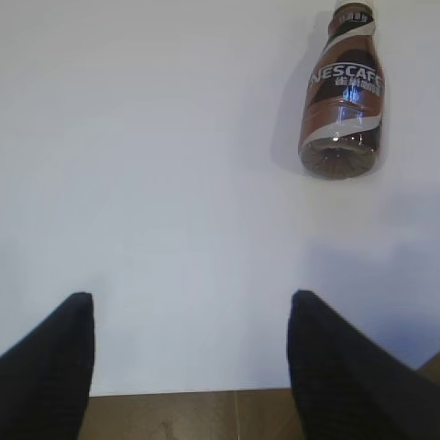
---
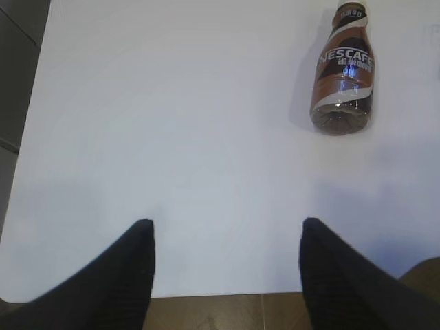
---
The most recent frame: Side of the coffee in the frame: right.
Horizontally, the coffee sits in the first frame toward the right.
